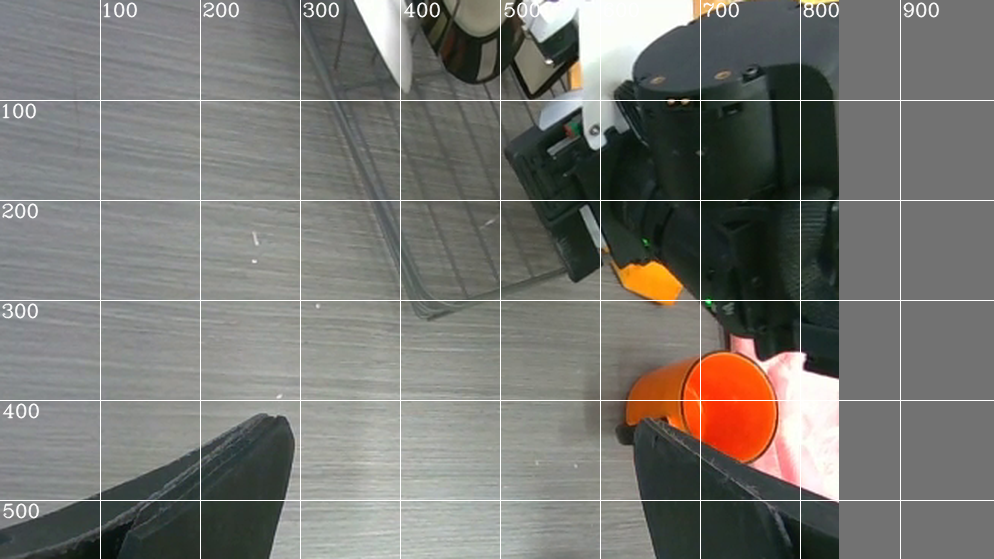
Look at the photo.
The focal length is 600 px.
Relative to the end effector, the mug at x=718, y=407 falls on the right.
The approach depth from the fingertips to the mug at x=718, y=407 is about 8 in.
